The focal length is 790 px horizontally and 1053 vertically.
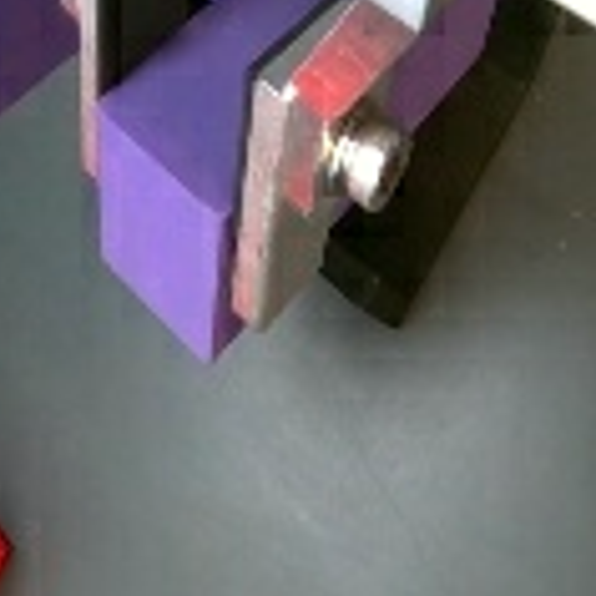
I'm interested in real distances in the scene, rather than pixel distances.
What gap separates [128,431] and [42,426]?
0.109 ft

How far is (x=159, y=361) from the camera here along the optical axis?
25.0cm

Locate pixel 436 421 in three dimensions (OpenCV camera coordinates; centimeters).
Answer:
(3.7, 2.6, 22.7)

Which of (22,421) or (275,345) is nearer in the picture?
(275,345)

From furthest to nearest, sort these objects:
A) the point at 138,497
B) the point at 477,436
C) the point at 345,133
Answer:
the point at 138,497
the point at 477,436
the point at 345,133

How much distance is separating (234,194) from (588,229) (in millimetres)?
116

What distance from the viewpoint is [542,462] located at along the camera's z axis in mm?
219

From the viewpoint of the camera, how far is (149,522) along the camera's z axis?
9.69 inches

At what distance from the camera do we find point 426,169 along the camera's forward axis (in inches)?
8.77

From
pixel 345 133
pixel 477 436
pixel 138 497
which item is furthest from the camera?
pixel 138 497

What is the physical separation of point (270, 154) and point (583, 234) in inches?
4.86

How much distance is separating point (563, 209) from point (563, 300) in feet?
0.058

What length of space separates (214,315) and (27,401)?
0.459 feet

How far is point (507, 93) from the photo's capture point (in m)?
0.221

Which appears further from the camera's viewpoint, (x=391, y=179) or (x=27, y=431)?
(x=27, y=431)

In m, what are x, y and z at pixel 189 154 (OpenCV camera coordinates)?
(-0.020, -0.020, 0.145)

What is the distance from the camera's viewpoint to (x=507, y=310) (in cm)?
22.4

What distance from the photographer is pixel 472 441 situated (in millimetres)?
224

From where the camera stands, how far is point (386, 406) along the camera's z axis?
23.1 cm

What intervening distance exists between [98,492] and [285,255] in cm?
14.1

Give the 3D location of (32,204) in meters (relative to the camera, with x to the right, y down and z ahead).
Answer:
(-0.092, -0.025, 0.267)

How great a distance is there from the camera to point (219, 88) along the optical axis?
0.509 ft
